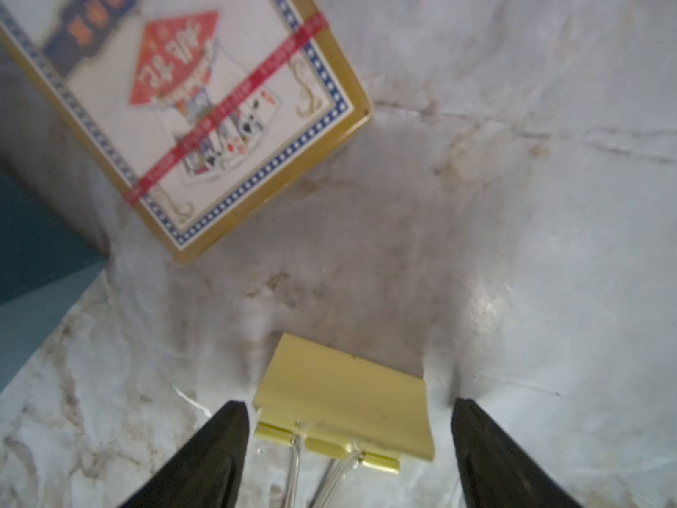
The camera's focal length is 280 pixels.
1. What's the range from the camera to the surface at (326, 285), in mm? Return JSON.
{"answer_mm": 90}
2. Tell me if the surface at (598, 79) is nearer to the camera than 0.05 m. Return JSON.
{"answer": false}
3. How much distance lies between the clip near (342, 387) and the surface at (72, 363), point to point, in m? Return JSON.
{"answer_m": 0.105}
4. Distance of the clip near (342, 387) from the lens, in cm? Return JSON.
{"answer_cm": 8.4}
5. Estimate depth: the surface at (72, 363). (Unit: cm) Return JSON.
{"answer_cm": 11.2}
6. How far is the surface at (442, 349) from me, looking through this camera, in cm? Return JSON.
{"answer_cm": 9.2}
